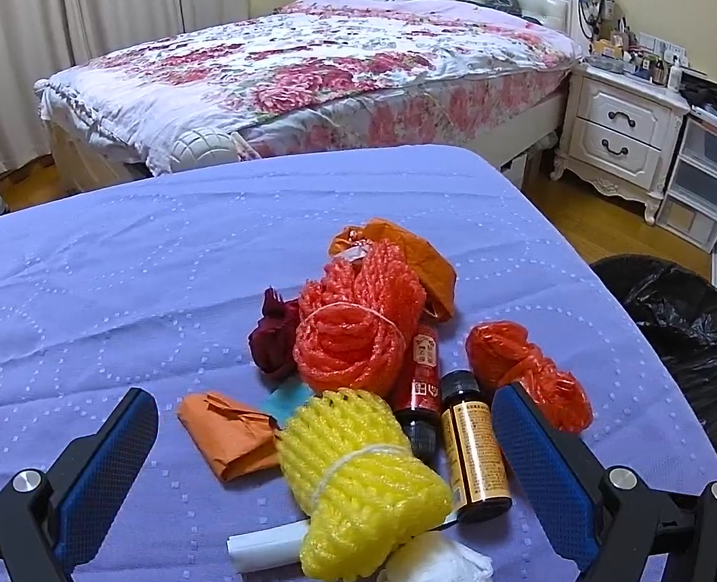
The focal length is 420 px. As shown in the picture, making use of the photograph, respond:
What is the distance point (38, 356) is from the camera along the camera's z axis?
0.211 metres

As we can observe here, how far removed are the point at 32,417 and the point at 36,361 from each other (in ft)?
0.157

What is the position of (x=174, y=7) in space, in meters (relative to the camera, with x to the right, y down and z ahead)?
(-1.213, -1.937, 2.134)

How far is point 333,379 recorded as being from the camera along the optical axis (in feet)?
0.521

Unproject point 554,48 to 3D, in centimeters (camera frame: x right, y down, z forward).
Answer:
(73.7, -86.8, 120.4)

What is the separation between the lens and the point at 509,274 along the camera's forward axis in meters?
0.270

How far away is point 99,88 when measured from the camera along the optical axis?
0.771 meters

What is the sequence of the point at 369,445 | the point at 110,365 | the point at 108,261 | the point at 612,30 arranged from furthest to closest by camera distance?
the point at 612,30 → the point at 108,261 → the point at 110,365 → the point at 369,445

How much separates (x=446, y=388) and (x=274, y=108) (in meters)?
0.532

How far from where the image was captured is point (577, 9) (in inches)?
56.64

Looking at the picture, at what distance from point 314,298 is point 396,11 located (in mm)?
1983

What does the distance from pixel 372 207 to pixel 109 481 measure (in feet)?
0.955

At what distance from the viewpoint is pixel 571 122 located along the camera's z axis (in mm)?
1505

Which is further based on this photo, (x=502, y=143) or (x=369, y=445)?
(x=502, y=143)

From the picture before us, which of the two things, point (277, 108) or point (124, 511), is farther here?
point (277, 108)

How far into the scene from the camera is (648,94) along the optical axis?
120.1cm

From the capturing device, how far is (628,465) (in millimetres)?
163

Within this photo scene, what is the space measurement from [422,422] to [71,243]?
329 millimetres

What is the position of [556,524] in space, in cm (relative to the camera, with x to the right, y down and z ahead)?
(4.4, 5.1, 7.3)

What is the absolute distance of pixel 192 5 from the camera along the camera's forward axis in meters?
2.221

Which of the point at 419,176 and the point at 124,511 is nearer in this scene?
the point at 124,511

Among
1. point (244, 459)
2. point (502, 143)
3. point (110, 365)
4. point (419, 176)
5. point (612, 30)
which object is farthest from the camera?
point (612, 30)

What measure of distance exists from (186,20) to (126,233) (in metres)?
2.844
